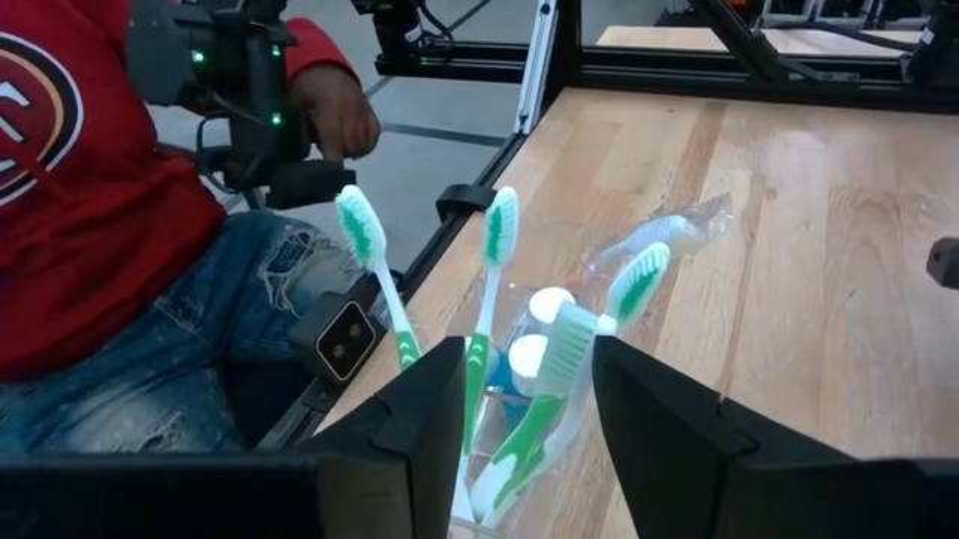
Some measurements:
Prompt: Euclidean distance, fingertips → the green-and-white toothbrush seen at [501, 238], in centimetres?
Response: 8.9 centimetres.

